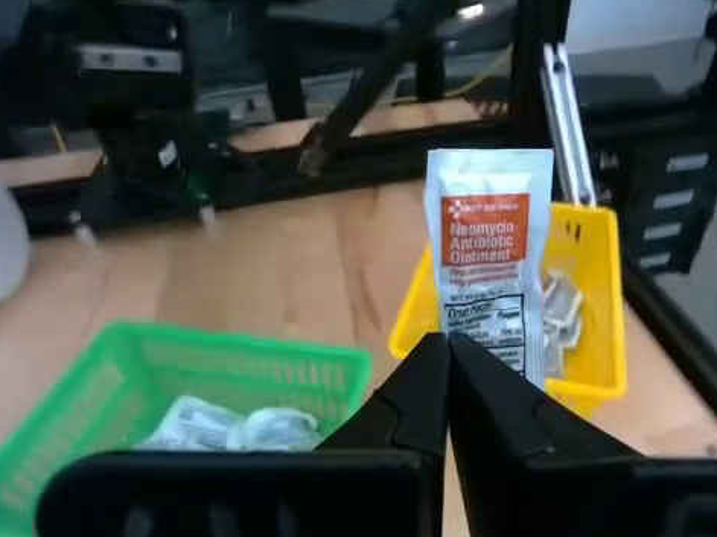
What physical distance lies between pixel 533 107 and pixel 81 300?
41.2cm

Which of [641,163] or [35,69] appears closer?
[35,69]

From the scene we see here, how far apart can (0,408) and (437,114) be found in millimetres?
488

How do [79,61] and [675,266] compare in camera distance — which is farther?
[675,266]

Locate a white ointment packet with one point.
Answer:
(489, 238)

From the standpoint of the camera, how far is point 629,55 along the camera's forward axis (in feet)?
8.98

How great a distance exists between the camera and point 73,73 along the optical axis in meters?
0.25

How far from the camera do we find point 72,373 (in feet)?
0.84

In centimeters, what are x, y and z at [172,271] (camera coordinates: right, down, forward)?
(-14.7, 0.3, 40.8)

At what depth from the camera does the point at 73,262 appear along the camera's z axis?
43.4cm

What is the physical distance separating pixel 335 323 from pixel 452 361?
256 millimetres

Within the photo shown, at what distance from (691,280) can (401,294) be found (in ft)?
4.58

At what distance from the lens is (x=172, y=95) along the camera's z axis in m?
0.27

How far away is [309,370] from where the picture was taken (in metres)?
0.26

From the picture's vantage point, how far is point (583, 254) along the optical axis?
32.3cm

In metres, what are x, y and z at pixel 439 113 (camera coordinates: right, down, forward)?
(0.097, -0.185, 0.584)

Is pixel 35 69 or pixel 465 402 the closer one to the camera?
pixel 465 402

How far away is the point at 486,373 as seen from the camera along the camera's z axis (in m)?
0.08
